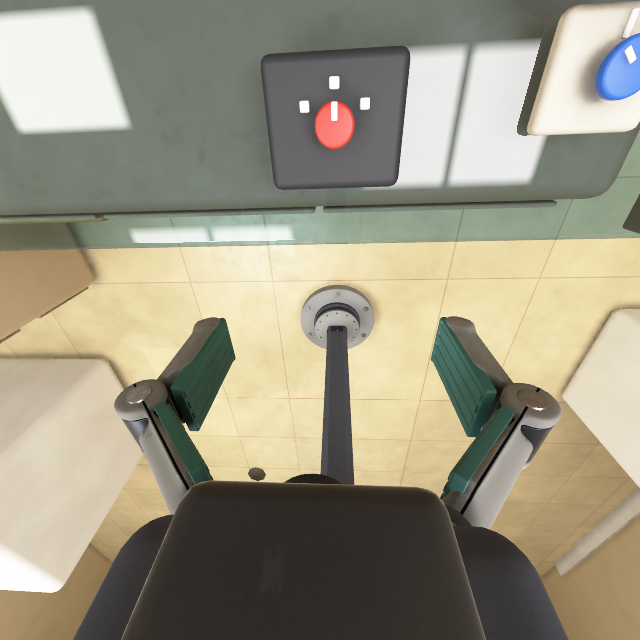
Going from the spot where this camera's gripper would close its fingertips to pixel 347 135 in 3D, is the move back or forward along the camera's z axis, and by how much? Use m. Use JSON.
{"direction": "forward", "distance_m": 0.210}

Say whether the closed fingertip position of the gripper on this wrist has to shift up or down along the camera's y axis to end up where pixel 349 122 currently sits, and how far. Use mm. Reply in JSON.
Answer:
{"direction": "up", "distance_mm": 243}

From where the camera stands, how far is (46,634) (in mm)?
2797

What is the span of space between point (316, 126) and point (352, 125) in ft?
0.142

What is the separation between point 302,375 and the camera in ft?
5.460

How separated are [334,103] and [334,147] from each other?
1.72 inches

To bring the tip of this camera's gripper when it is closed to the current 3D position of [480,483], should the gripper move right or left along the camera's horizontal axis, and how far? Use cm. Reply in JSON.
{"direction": "right", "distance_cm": 3.2}

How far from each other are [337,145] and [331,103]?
42 mm

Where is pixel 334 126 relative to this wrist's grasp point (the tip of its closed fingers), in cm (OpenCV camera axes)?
(1.2, -24.1, 20.6)

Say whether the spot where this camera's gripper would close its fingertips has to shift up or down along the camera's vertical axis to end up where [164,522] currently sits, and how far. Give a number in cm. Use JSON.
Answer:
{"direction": "down", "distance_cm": 2.8}

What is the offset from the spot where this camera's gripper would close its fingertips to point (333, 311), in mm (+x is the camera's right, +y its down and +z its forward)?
(56, -47, 1149)

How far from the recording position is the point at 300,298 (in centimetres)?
138.3

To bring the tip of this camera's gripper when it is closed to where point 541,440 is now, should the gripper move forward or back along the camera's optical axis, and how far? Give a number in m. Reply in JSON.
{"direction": "back", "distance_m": 0.051}

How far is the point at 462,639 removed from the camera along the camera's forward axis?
23 millimetres

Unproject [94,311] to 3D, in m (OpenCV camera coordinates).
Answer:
(-1.176, -0.044, 1.487)

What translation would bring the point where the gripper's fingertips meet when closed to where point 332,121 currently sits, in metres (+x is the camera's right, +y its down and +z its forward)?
(0.010, -0.245, 0.203)

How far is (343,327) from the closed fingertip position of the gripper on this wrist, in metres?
1.184

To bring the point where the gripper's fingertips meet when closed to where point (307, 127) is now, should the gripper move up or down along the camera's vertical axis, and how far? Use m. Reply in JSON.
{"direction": "up", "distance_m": 0.258}

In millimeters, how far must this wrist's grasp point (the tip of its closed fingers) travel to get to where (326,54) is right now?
372

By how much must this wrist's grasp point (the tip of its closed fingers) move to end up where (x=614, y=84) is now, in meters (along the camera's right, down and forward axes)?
(0.319, -0.267, 0.177)
